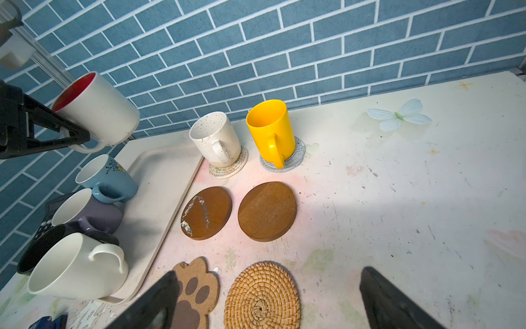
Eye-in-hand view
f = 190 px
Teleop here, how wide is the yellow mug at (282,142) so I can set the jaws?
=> 7.5 cm or so.
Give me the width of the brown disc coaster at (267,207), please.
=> 10.9 cm
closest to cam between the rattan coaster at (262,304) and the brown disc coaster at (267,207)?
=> Pretty sure it's the rattan coaster.
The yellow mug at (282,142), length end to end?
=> Somewhere around 13.5 cm.
